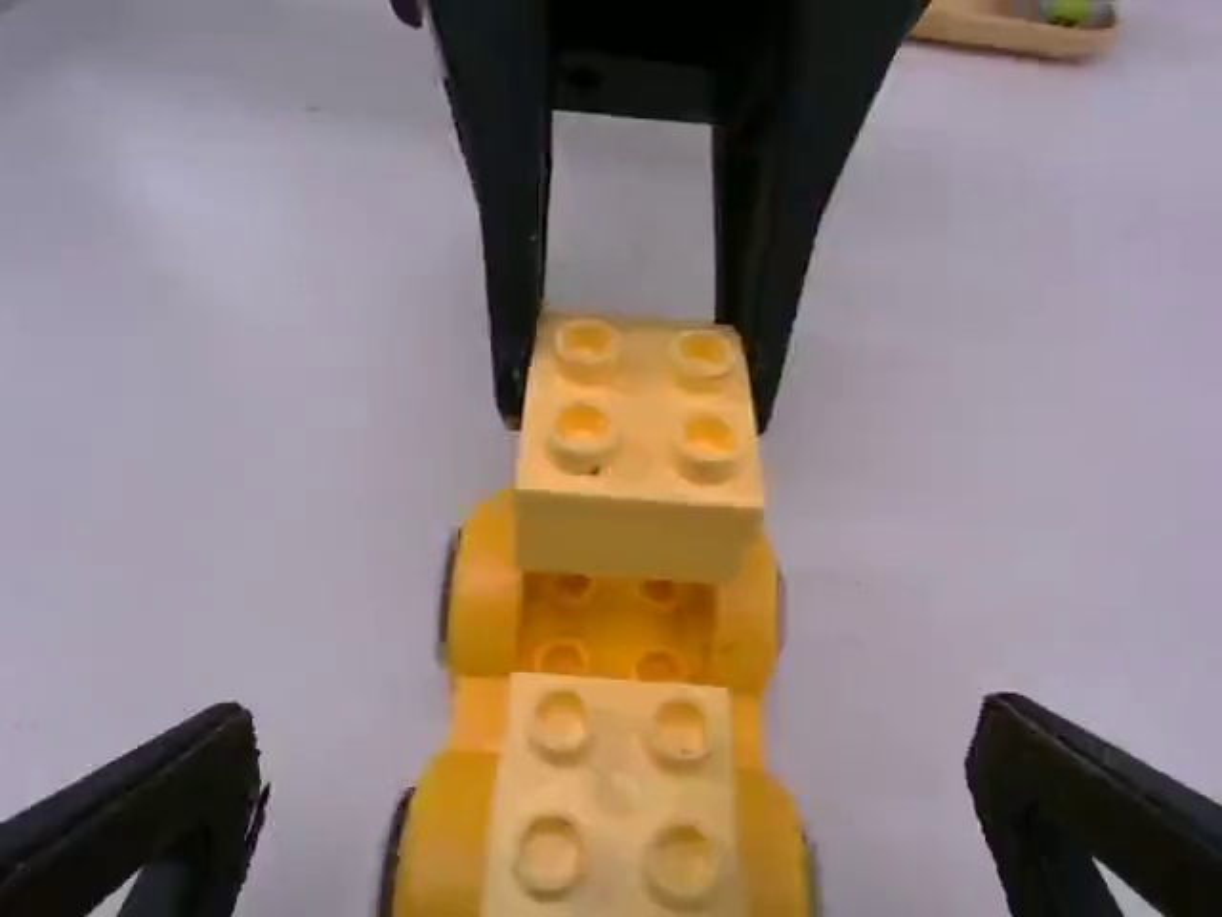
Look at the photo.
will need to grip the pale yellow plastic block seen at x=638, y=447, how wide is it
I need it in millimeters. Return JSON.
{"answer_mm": 32}

